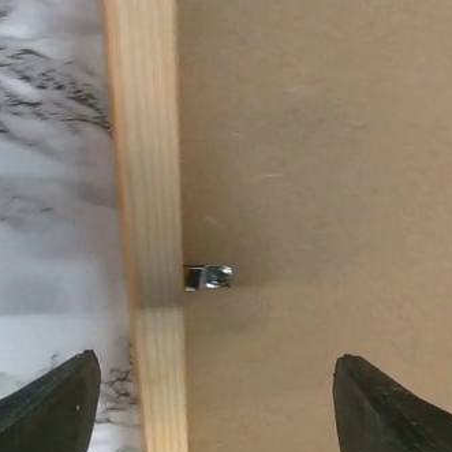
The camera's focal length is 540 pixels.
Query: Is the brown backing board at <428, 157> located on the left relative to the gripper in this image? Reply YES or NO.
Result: NO
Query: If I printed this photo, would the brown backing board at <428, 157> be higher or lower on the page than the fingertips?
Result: higher
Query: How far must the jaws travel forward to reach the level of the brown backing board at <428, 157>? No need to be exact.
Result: 7 centimeters
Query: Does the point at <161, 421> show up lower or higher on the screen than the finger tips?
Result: lower
